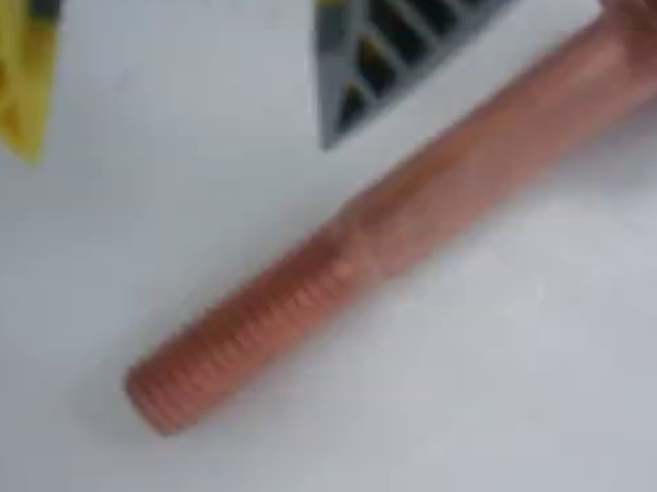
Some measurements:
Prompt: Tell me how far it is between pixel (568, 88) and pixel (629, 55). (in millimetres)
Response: My estimate is 16 mm.

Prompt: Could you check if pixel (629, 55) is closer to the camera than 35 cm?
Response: Yes.

